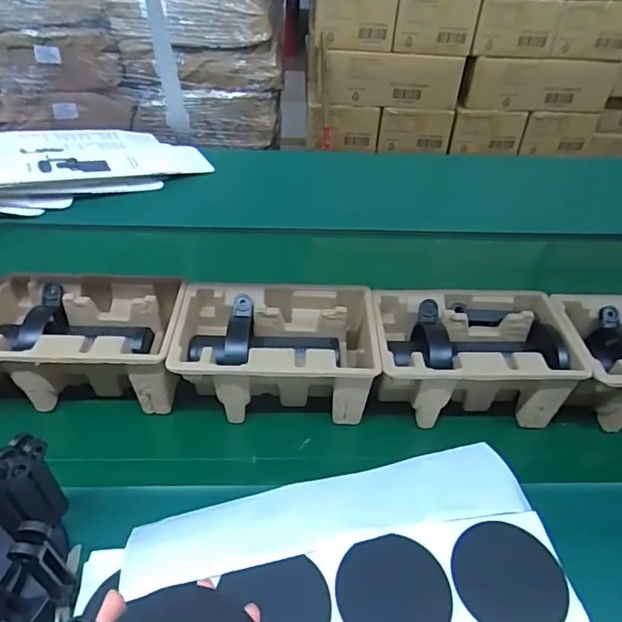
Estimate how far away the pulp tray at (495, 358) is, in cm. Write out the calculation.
Edges: (381, 364), (590, 364)
True size: about 25.5 cm
Size in the image = 590 - 381 = 209 px
Focal length: about 500 px
Depth = focal length * true size / size in the image = 500 * 25.5 / 209 = 61.0 cm
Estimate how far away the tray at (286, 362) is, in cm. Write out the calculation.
Edges: (166, 362), (381, 366)
True size: about 25.8 cm
Size in the image = sqrt((381 - 166)^2 + (366 - 362)^2) = 215 px
Depth = focal length * true size / size in the image = 500 * 25.8 / 215 = 60.0 cm
